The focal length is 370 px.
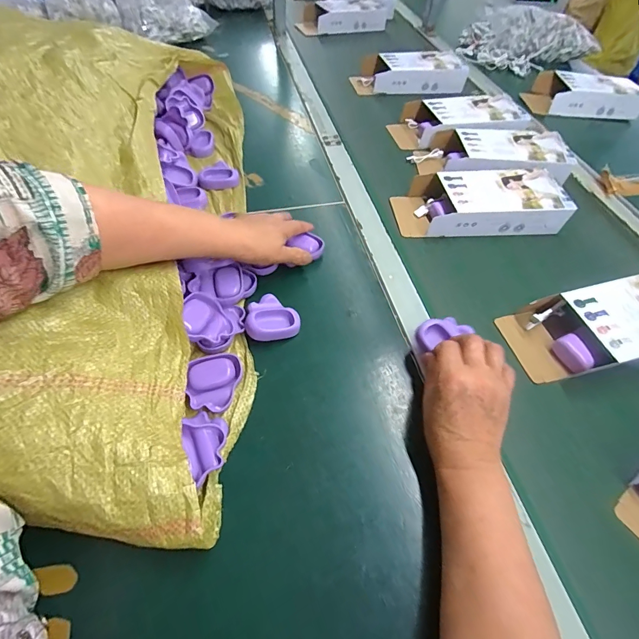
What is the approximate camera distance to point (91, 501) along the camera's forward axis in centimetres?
27.3

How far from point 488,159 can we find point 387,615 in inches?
23.92

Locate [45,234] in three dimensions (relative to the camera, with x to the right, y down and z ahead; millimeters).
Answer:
(-210, -65, 287)

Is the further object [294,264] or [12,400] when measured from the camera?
[294,264]

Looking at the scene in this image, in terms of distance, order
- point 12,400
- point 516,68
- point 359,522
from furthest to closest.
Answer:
point 516,68, point 359,522, point 12,400

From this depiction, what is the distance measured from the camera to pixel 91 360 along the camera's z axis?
0.326 m

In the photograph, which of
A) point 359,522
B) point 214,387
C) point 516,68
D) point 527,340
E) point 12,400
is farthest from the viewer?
point 516,68

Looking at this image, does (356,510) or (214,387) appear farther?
(214,387)

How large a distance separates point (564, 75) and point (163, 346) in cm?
95.3

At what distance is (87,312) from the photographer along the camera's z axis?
1.179 feet

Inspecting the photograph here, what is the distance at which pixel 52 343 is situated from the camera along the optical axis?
32.2 centimetres

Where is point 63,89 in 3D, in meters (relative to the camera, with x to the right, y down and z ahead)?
(-0.311, -0.280, 0.450)

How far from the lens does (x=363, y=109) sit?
2.558 feet

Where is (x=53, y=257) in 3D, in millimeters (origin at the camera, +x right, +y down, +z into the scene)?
(-214, -50, 301)

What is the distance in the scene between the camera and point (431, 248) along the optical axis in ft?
1.761

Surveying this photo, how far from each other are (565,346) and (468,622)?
0.302 m

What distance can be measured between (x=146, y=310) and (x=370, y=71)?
77.1cm

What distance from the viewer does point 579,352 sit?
41.3 cm

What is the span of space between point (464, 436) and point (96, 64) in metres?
0.633

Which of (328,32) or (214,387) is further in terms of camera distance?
(328,32)

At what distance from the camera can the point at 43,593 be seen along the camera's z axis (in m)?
0.295

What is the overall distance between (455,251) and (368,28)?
847 mm

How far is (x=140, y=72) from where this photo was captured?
0.557m
